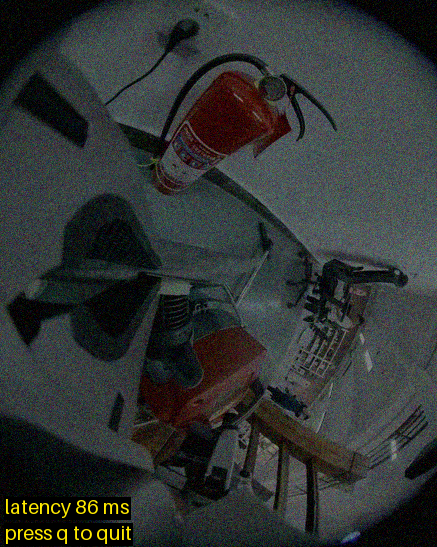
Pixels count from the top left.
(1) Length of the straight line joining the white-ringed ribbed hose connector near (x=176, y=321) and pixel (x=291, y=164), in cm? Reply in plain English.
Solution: The distance of the white-ringed ribbed hose connector near (x=176, y=321) from pixel (x=291, y=164) is about 49.7 cm.
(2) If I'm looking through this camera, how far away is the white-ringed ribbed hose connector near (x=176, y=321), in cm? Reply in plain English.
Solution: By my estimate, the white-ringed ribbed hose connector near (x=176, y=321) is 11.9 cm from the camera.
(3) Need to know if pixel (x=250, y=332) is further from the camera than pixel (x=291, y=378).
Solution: no
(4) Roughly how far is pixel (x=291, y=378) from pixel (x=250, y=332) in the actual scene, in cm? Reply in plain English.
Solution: The segment joining pixel (x=291, y=378) and pixel (x=250, y=332) has a length of 589.5 cm.
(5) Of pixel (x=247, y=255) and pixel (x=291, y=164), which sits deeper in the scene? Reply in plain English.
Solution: Of the pair pixel (x=247, y=255) and pixel (x=291, y=164), the one farther out is pixel (x=247, y=255).
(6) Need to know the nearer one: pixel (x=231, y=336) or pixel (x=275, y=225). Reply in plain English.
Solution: Looking at pixel (x=231, y=336) and pixel (x=275, y=225), what sits nearer the lens is pixel (x=231, y=336).
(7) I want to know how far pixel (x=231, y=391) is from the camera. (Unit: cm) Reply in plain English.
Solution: The camera is separated from pixel (x=231, y=391) by 15.3 cm.
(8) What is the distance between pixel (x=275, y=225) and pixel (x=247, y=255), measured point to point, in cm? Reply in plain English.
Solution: Straight-line distance, pixel (x=275, y=225) to pixel (x=247, y=255): 34.2 cm.
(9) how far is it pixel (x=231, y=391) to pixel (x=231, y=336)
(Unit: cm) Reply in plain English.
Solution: A straight line from pixel (x=231, y=391) to pixel (x=231, y=336) would be 8.8 cm long.
